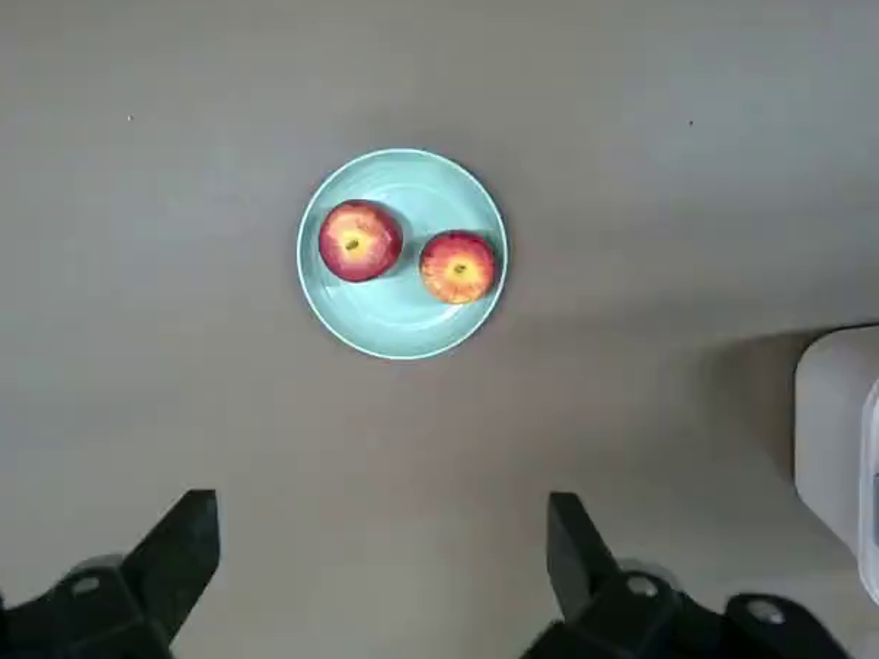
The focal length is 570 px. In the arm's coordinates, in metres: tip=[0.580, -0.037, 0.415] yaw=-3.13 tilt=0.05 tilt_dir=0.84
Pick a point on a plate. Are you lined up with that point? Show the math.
Plate: pixel (386, 317)
Going straight down, the gripper lands at: (428, 301)
Offset right in the picture ≈ -0.042 m
Offset up in the picture ≈ -0.016 m
Picture right, in the arm's axes = (cos(yaw), sin(yaw)) = (cos(-3.13), sin(-3.13)) = (-1.000, -0.012)
Picture up, in the arm's axes = (-sin(yaw), cos(yaw)) = (0.012, -1.000)
Move = offset right · picture right + offset up · picture up = -0.042 · (-1.000, -0.012) + (-0.016) · (0.012, -1.000) = (0.042, 0.017) m
Goal = tip + move = (0.580, -0.037) + (0.042, 0.017) = (0.622, -0.020) m
Distance to move = √(0.042² + 0.017²) = 0.045 m
Lined up (within 0.02 m)? 0.045 ≥ 0.02, so no
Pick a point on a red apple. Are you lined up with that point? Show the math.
Red apple: pixel (360, 237)
Going straight down, the gripper lands at: (428, 301)
Offset right in the picture ≈ -0.057 m
Offset up in the picture ≈ 0.065 m
Picture right, in the arm's axes = (cos(yaw), sin(yaw)) = (cos(-3.13), sin(-3.13)) = (-1.000, -0.012)
Picture up, in the arm's axes = (-sin(yaw), cos(yaw)) = (0.012, -1.000)
Move = offset right · picture right + offset up · picture up = -0.057 · (-1.000, -0.012) + 0.065 · (0.012, -1.000) = (0.058, -0.064) m
Goal = tip + move = (0.580, -0.037) + (0.058, -0.064) = (0.638, -0.101) m
Distance to move = √(0.058² + (-0.064)²) = 0.086 m
Lined up (within 0.02 m)? 0.086 ≥ 0.02, so no
